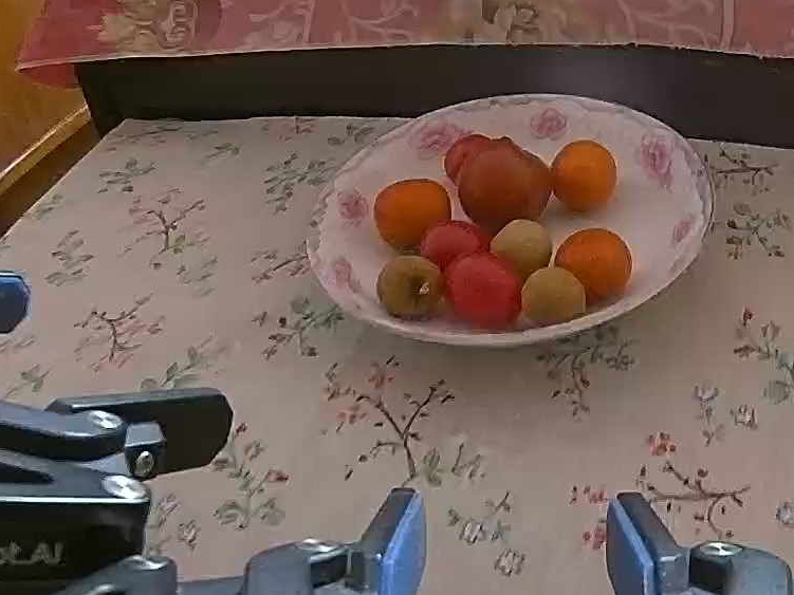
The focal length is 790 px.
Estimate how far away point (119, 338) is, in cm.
36.0
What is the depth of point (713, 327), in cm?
32.2
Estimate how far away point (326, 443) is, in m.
0.30
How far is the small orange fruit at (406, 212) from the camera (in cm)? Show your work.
Actual size ≈ 3.5 cm
Edges: (380, 233), (441, 185)
Apparent size = √((441 - 380)² + (233 - 185)²) = 78 px
Depth = focal length × actual size / apparent size = 790 × 3.5 / 78 = 35.4 cm
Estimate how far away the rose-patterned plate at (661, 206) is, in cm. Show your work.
Actual size ≈ 18.0 cm
Edges: (312, 221), (711, 221)
Apparent size = 711 - 312 = 399 px
Depth = focal length × actual size / apparent size = 790 × 18.0 / 399 = 35.6 cm
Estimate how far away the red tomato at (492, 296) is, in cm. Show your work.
Actual size ≈ 3.4 cm
Edges: (450, 265), (517, 315)
Apparent size = √((517 - 450)² + (315 - 265)²) = 84 px
Depth = focal length × actual size / apparent size = 790 × 3.4 / 84 = 32.0 cm
